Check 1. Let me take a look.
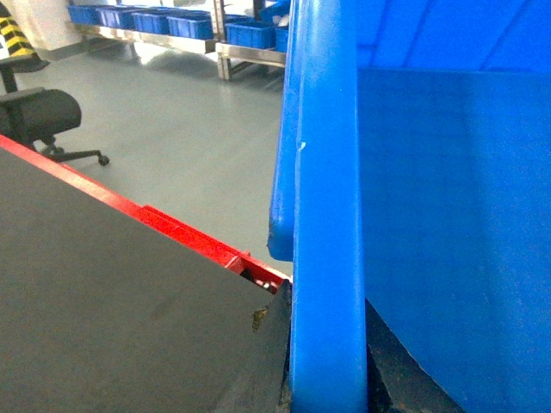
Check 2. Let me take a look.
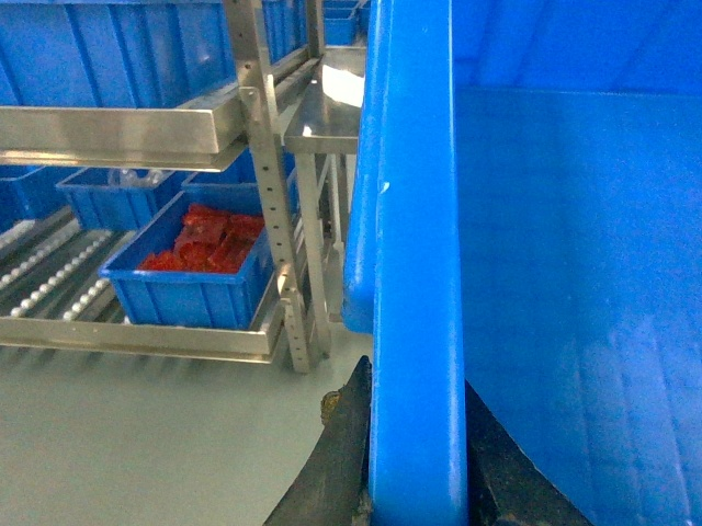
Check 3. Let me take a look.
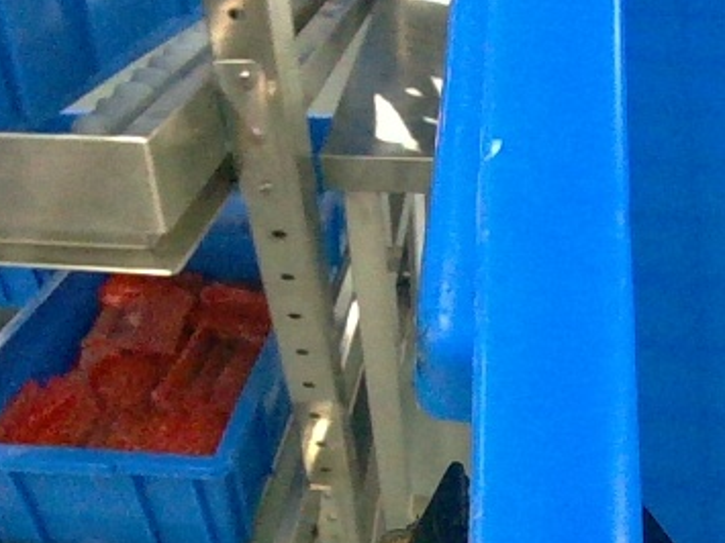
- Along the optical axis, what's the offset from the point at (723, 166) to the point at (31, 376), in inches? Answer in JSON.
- {"estimate_in": 32.7}
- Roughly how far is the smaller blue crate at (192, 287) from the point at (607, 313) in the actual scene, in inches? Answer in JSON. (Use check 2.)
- {"estimate_in": 37.4}
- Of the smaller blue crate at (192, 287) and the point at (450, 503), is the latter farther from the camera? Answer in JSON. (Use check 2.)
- {"estimate": false}
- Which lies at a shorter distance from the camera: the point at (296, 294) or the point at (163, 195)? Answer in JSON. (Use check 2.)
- {"estimate": "point at (296, 294)"}
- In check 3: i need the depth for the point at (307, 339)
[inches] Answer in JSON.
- {"estimate_in": 33.3}
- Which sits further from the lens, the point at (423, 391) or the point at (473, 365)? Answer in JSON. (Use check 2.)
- {"estimate": "point at (473, 365)"}
